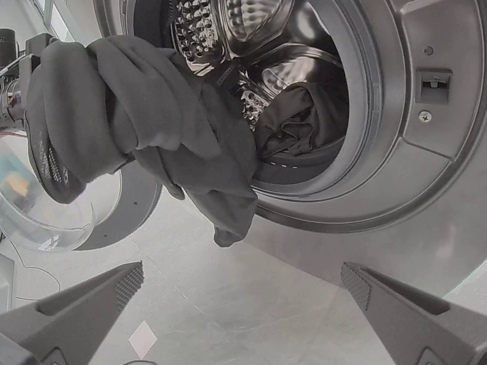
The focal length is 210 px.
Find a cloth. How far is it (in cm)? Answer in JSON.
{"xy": [307, 116], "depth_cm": 29.9}
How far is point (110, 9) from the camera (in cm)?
23.0
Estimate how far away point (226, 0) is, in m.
0.45
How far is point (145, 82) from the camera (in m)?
0.14
